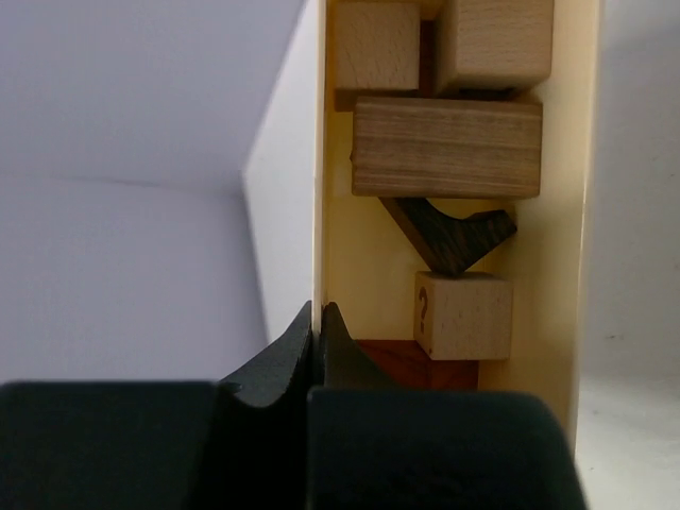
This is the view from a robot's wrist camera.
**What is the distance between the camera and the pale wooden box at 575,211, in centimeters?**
roughly 12.6 centimeters

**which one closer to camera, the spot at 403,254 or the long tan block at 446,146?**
the long tan block at 446,146

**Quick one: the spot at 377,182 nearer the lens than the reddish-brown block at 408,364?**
yes

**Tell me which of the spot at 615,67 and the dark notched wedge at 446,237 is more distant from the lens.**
the spot at 615,67

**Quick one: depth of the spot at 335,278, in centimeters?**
roughly 17.5 centimeters

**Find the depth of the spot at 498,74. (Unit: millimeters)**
roughly 133 millimeters

